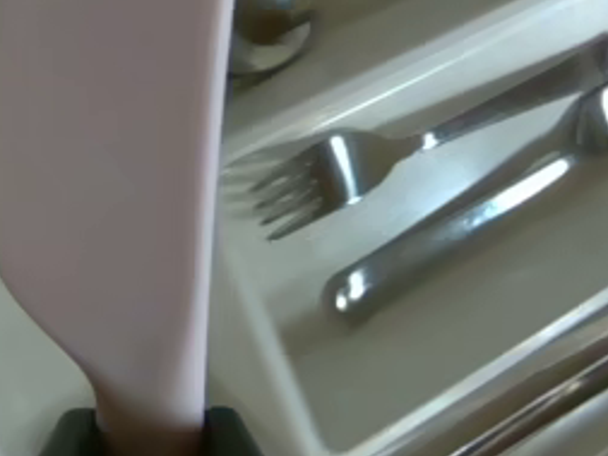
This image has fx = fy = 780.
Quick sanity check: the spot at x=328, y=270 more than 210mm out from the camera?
Yes
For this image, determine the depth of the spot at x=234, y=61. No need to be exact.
The depth is 23cm.
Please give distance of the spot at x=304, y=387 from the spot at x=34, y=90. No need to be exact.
roughly 20cm
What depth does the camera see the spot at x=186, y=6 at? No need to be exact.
Somewhere near 8cm.
